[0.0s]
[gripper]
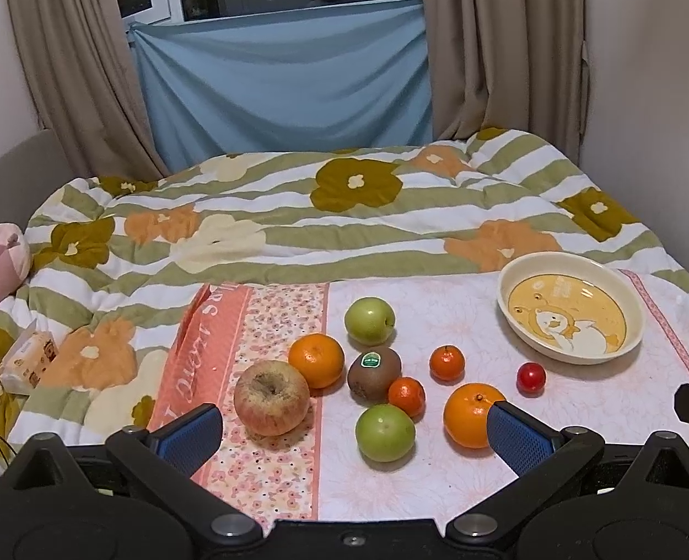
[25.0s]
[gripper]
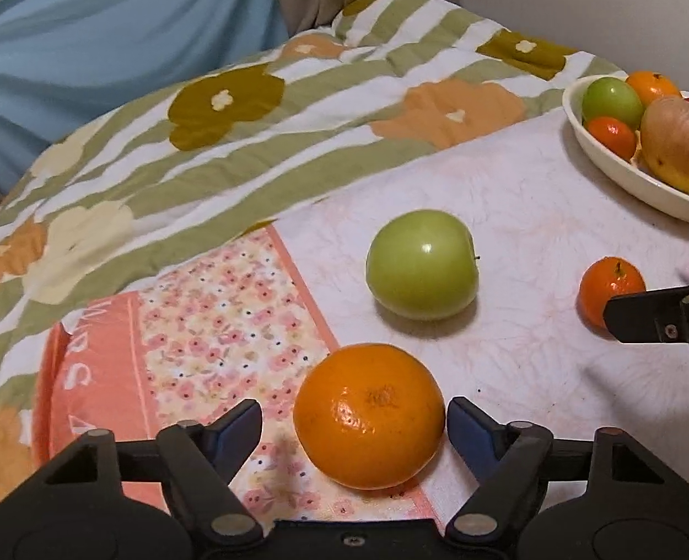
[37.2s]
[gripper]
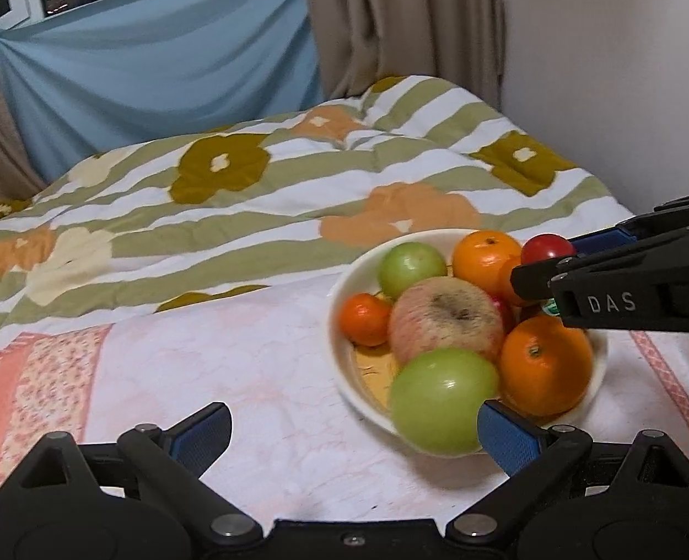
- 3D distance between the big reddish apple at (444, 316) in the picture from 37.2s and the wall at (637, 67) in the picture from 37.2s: 95 centimeters
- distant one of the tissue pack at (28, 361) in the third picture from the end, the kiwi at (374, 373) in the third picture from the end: the tissue pack
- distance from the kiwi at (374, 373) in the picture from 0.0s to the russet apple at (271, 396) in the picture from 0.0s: 10 centimeters
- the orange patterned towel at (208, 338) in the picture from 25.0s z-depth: 23 centimeters
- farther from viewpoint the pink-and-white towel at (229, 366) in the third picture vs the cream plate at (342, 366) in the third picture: the pink-and-white towel
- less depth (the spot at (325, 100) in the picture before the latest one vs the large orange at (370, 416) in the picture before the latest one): the large orange at (370, 416) in the picture before the latest one
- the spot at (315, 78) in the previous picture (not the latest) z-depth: 74 centimeters
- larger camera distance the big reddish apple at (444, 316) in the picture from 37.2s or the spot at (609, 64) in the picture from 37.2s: the spot at (609, 64) in the picture from 37.2s
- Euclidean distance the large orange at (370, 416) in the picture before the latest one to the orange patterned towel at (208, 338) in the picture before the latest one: 13 centimeters
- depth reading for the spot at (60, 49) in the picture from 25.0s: 92 centimeters
